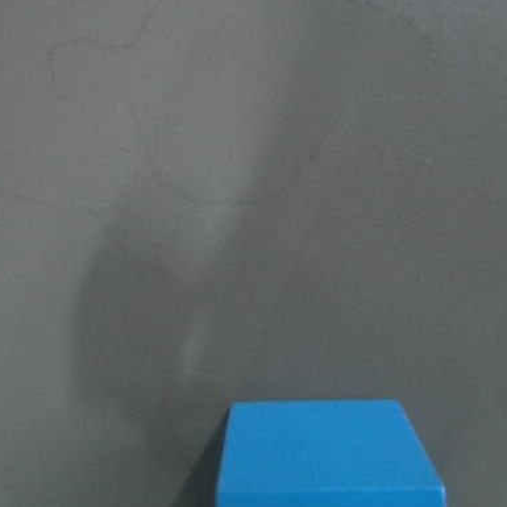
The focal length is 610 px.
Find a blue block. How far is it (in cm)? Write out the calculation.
Position in the image: (345, 454)
Endpoints: (223, 456), (427, 456)
Size in the image = 427 - 223 = 204 px
True size ~ 4.7 cm
Depth = focal length * true size / size in the image = 610 * 4.7 / 204 = 14.1 cm
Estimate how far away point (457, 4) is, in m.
0.17
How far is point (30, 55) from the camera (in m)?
0.17
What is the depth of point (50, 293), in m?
0.18
